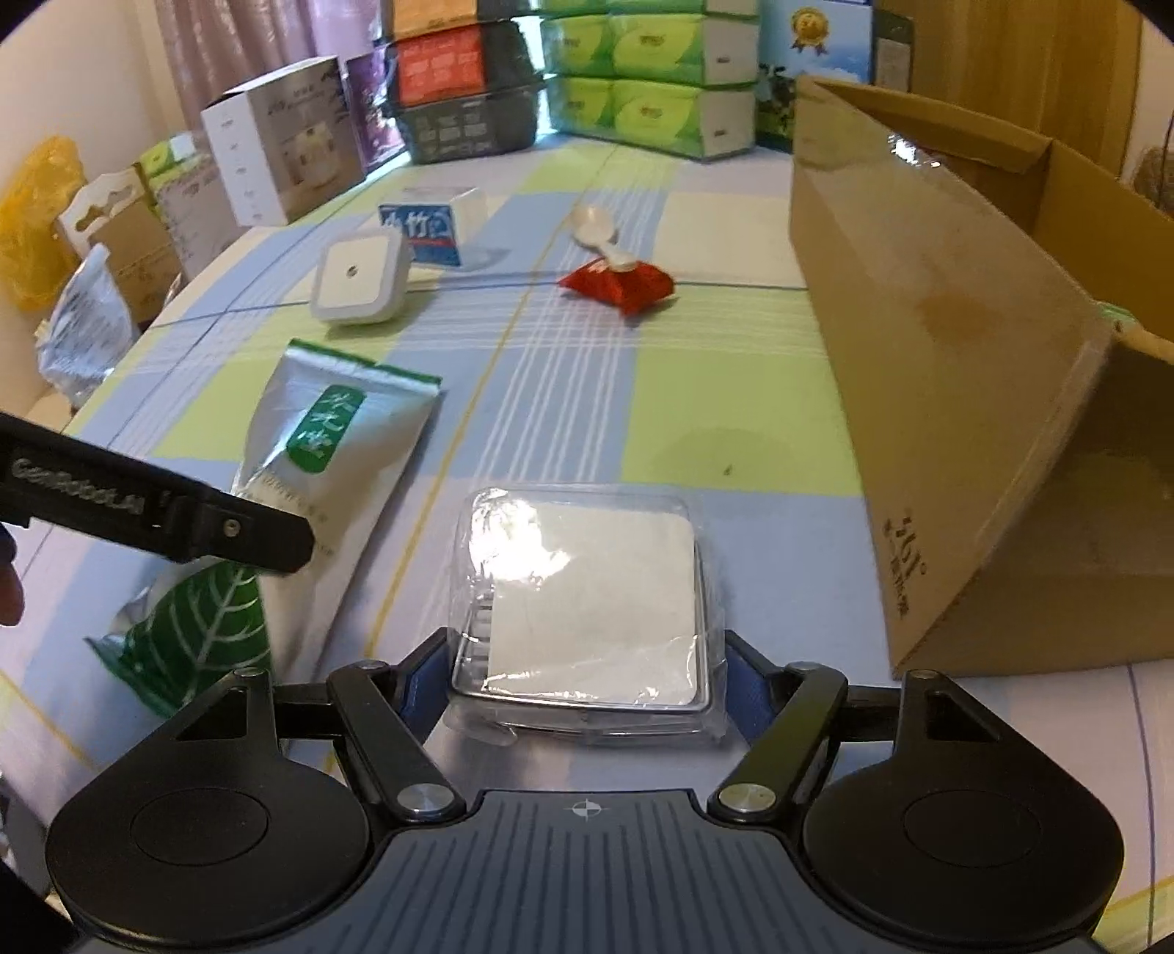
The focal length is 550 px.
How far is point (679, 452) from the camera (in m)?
0.226
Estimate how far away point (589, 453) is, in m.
0.231
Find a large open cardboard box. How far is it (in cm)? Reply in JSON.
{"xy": [952, 331], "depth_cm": 11.4}
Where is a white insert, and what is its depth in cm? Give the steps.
Position in the image: (588, 594)
Opposite edges: (493, 600), (696, 610)
Span in pixels = √((696 - 493)² + (610 - 600)²) = 203 px
Actual span ≈ 4.9 cm
Depth = focal length × actual span / span in pixels = 550 × 4.9 / 203 = 13.3 cm
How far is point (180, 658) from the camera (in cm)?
13.4
